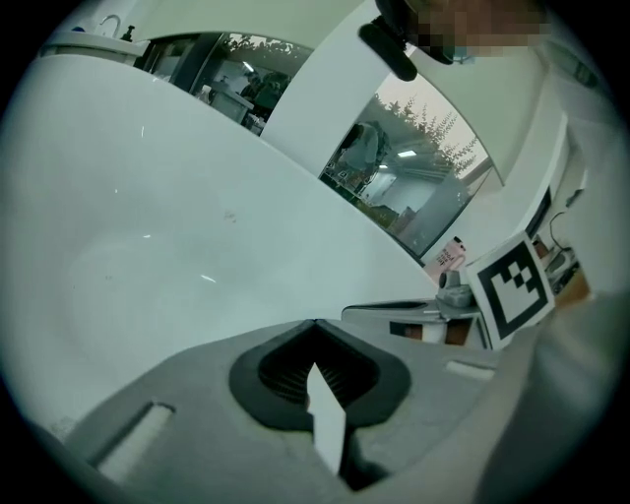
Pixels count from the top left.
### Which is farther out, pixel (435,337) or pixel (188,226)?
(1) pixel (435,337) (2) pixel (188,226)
(2)

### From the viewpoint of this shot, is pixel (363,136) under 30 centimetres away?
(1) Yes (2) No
(2)

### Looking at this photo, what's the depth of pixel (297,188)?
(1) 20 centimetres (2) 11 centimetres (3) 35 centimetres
(3)

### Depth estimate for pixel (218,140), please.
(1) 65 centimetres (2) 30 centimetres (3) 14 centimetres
(2)

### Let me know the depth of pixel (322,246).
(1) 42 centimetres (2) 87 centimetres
(1)

